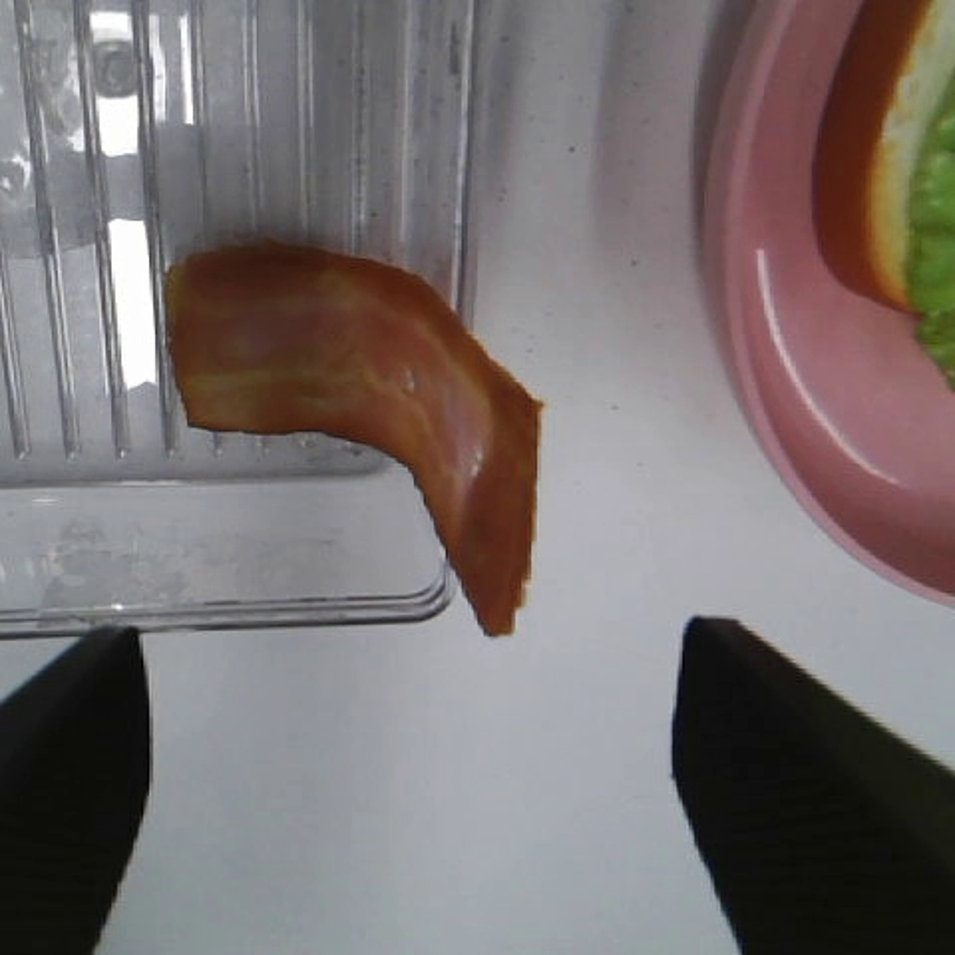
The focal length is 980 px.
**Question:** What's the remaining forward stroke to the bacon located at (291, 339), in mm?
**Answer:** 112 mm in the pointing direction.

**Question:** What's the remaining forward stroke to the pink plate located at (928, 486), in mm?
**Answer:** 128 mm in the pointing direction.

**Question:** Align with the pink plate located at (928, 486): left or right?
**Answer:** Right, no doubt.

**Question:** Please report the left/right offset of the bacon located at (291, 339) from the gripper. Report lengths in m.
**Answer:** About 0.025 m left, I think.

